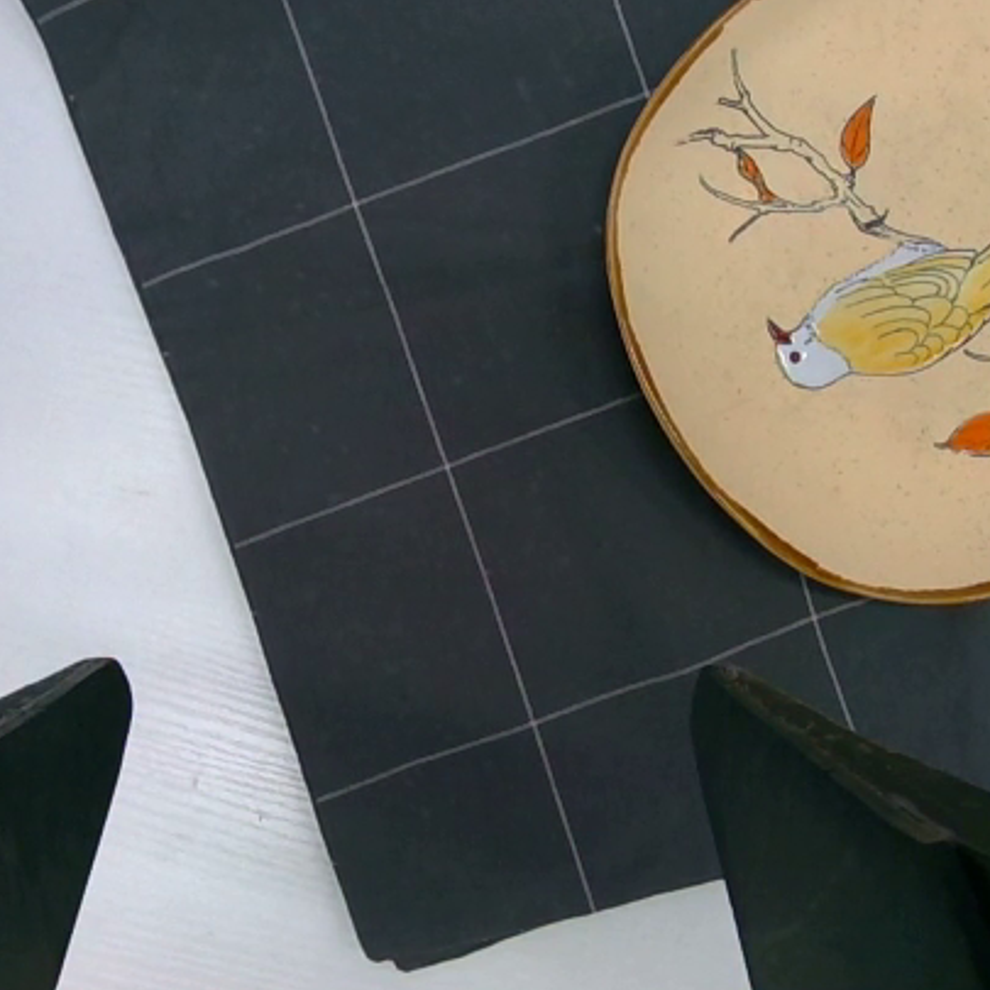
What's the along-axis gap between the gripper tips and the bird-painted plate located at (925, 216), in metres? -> 0.191 metres along the approach axis.
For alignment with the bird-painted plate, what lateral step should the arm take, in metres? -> Roughly 0.154 metres right.
